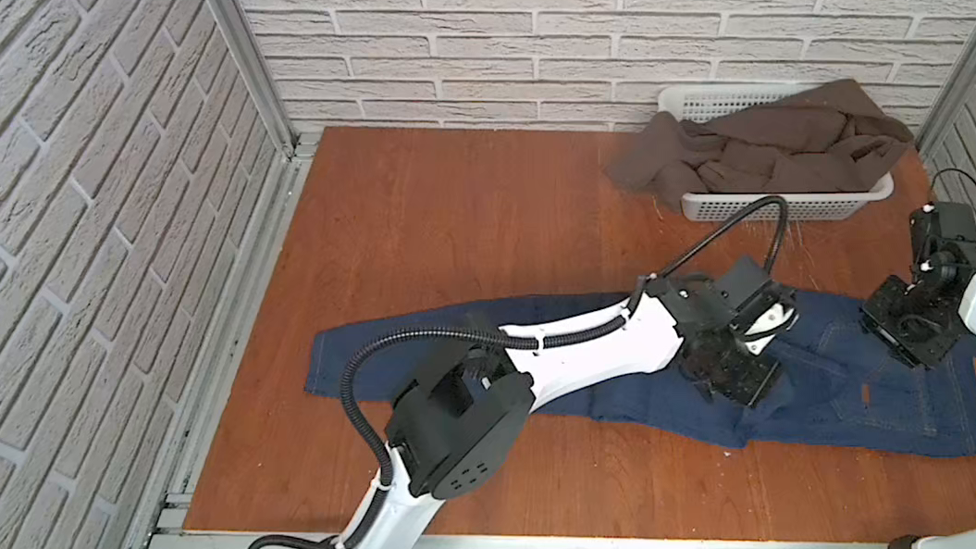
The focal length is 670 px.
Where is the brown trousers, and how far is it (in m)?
(830, 136), 1.150 m
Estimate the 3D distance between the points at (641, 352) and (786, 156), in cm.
64.9
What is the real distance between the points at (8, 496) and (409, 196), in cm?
64.7
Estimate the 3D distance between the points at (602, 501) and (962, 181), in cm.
85.2
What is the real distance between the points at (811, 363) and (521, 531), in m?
0.460
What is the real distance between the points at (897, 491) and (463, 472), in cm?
62.2
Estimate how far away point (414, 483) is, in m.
0.525
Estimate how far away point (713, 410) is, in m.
0.916
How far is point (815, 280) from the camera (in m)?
1.059
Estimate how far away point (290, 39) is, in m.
1.118
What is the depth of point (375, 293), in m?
1.025
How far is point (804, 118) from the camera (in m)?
1.177
